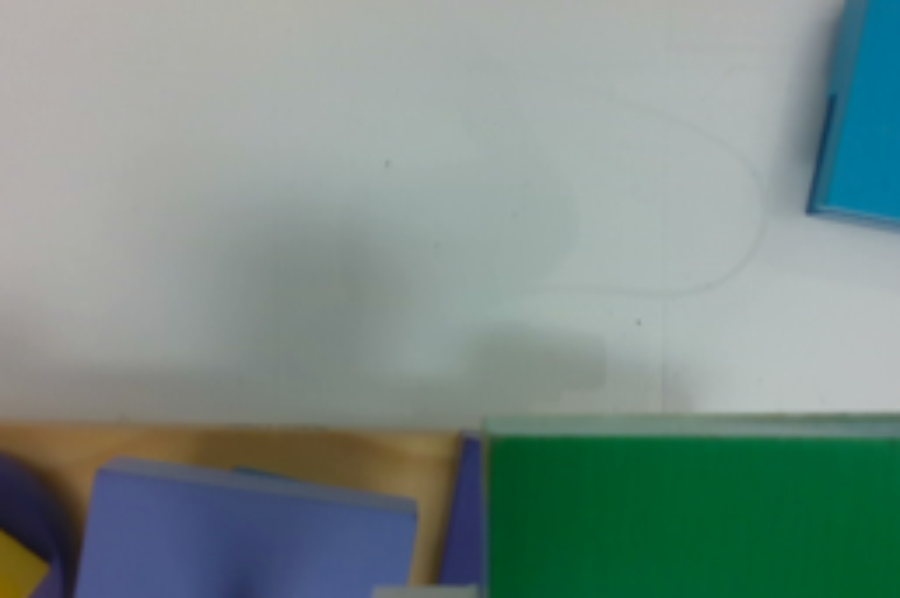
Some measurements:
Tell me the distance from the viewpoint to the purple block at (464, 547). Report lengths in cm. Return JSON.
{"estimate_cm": 30.8}
